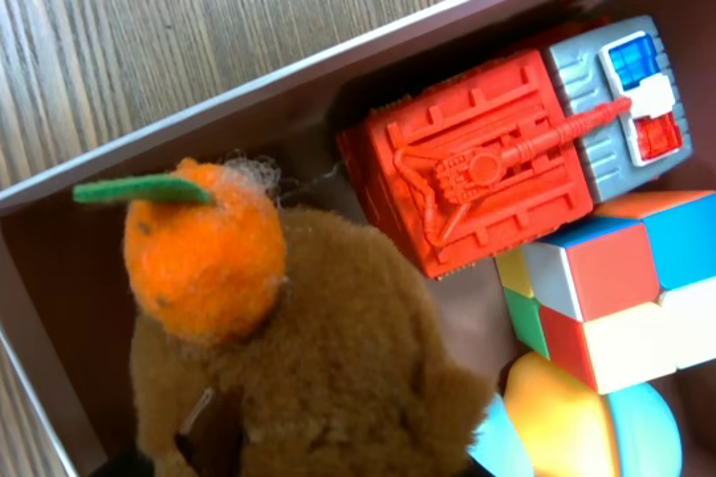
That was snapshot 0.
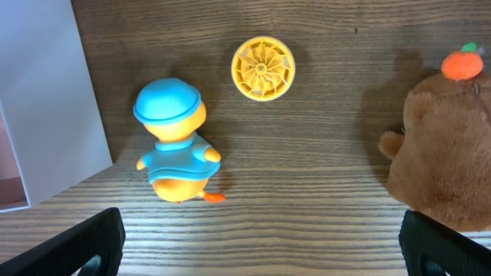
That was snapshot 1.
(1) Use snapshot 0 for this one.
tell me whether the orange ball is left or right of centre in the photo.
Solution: left
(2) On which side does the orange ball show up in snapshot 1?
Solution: right
